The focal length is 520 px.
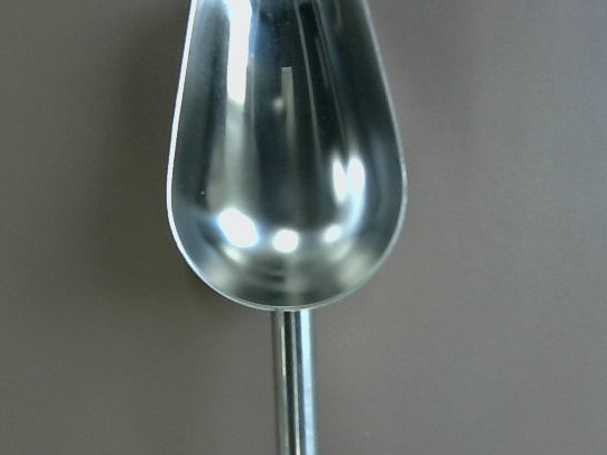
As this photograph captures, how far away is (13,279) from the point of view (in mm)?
257

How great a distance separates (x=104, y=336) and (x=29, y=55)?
5.51 inches

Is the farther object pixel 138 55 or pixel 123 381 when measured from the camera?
pixel 123 381

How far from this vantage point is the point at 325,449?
27.6 cm

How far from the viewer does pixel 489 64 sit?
0.776 feet

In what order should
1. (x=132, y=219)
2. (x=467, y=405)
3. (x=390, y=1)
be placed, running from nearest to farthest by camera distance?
(x=390, y=1)
(x=132, y=219)
(x=467, y=405)

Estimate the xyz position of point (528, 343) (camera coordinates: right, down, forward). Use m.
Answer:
(0.113, 0.058, 0.264)

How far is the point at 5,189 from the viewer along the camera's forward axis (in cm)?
24.7

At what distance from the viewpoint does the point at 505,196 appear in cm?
24.9

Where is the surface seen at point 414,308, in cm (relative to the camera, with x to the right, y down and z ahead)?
(5.6, 4.0, 26.0)

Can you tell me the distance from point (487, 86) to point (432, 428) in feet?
0.571

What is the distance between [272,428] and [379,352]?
0.069 metres

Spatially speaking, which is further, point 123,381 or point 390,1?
point 123,381

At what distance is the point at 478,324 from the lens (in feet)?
0.860

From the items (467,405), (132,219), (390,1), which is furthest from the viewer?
(467,405)

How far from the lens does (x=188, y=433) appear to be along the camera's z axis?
274 mm

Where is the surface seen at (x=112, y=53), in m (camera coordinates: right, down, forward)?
(-0.088, -0.080, 0.235)

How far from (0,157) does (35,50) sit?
5.3 centimetres

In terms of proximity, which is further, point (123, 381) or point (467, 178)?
point (123, 381)

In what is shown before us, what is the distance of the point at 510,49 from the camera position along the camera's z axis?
9.25 inches

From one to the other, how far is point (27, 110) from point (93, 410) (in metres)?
0.155

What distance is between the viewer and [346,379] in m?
0.268

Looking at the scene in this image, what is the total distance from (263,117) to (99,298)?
129mm
